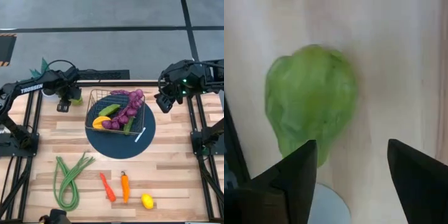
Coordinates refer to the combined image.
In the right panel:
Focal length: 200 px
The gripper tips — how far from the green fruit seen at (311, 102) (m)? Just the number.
0.041
